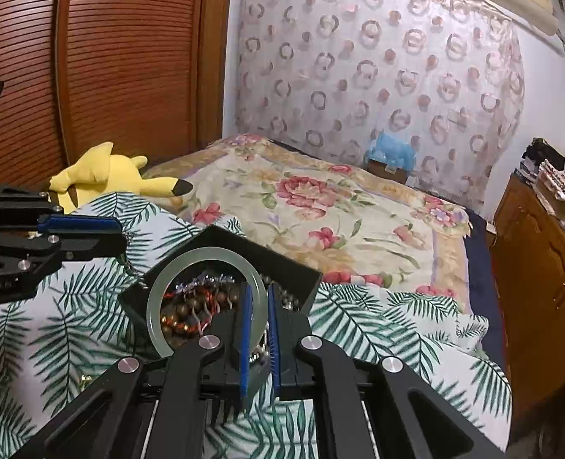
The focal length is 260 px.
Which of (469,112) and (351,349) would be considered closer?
(351,349)

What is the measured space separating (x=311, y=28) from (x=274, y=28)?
313 millimetres

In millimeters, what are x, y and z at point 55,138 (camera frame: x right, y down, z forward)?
(-806, -330, 622)

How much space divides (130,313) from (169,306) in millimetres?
55

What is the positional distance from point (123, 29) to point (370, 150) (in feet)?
5.747

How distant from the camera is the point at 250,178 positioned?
111.9cm

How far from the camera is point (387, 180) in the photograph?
1.235m

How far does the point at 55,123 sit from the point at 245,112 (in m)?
1.745

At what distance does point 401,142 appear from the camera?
5.588ft

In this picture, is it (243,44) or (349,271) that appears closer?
(349,271)

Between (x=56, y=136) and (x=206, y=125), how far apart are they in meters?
0.850

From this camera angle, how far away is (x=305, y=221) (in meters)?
0.894

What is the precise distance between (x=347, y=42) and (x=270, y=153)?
1118mm

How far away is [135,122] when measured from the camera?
0.922 m

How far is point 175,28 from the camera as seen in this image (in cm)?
85.4

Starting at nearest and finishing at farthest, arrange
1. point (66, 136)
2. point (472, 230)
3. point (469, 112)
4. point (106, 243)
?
point (106, 243) < point (66, 136) < point (472, 230) < point (469, 112)

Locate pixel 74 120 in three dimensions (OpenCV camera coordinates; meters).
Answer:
(-0.734, -0.394, 0.645)

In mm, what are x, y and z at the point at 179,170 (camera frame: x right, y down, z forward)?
(-414, -239, 975)

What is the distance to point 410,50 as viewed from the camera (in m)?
1.336

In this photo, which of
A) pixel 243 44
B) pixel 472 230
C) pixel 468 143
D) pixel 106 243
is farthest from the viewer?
pixel 243 44

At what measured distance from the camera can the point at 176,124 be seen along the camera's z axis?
3.770 feet

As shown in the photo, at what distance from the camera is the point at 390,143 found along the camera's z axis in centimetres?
173.2

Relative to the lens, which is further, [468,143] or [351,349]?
[468,143]
